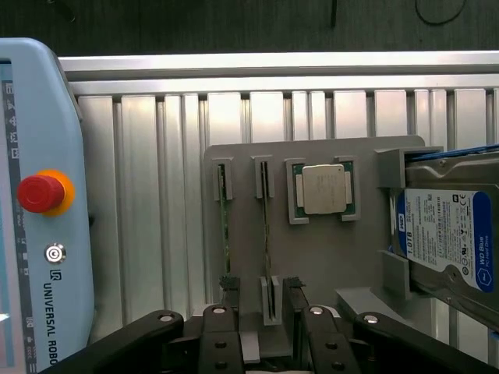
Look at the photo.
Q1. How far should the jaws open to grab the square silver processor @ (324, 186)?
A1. 3.8 centimeters

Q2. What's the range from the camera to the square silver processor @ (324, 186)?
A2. 27.1 centimeters

